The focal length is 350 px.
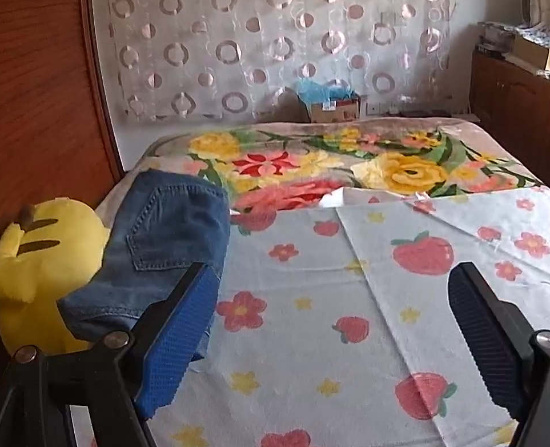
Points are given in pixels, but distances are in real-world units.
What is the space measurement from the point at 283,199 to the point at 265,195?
2.45 inches

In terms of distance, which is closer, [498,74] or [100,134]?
[100,134]

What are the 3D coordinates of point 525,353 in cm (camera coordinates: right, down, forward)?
(5.7, 3.3, 6.4)

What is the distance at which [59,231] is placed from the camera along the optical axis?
63.0 centimetres

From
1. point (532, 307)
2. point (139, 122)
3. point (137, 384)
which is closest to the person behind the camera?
point (137, 384)

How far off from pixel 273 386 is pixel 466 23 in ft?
7.780

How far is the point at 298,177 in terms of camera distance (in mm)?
1149

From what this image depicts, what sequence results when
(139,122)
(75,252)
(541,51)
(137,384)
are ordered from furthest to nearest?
(139,122) > (541,51) > (75,252) > (137,384)

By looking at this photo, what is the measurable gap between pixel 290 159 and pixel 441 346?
103.6 cm

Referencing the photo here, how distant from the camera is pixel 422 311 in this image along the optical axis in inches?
12.98

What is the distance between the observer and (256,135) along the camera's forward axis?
1427 millimetres

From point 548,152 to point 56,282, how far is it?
199.4 centimetres

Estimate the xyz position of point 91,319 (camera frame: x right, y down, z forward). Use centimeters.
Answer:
(-16.9, 9.0, 28.2)

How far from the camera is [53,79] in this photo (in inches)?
33.07

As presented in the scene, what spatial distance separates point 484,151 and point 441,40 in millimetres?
1107

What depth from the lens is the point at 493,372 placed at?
0.246ft

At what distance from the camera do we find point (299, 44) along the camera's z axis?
1.905m

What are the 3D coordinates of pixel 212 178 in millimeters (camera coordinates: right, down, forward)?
(-212, -145, 1163)

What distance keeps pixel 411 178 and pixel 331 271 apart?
0.795m

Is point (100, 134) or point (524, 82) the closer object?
point (100, 134)

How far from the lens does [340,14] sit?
1.791m

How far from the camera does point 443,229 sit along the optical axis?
16.84 inches

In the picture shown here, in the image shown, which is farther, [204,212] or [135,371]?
[204,212]
